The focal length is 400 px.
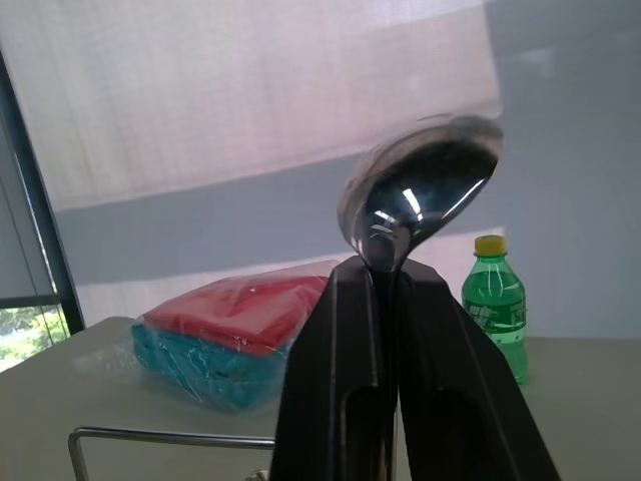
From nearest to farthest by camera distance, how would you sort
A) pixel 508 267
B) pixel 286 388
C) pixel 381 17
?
pixel 286 388 < pixel 508 267 < pixel 381 17

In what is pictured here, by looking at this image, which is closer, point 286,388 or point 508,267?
point 286,388

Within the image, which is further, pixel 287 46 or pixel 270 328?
pixel 287 46

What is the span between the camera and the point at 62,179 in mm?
938

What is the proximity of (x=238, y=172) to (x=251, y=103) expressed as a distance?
0.454ft

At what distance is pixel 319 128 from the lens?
0.732 m

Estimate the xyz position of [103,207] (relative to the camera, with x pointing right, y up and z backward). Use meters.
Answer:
(-0.504, 0.078, -0.927)

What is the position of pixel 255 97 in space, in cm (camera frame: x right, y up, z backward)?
(-11.5, 27.2, -74.7)

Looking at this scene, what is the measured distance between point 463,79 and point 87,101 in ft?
2.534

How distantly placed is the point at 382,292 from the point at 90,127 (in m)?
0.981

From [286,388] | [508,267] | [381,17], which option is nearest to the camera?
[286,388]

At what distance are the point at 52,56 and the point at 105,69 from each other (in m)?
0.140

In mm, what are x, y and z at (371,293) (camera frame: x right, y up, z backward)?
(10, -10, -75)

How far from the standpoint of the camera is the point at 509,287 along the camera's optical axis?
1.300ft

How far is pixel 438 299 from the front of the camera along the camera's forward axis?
0.073m

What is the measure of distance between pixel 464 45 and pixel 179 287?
29.86 inches

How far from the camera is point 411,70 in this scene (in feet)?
2.164

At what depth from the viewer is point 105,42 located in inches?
31.57

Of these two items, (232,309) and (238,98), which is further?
(238,98)

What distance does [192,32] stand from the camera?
2.437ft

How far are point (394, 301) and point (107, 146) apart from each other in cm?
95.5

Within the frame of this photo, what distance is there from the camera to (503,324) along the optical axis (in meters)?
0.395

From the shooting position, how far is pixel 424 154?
9.1cm
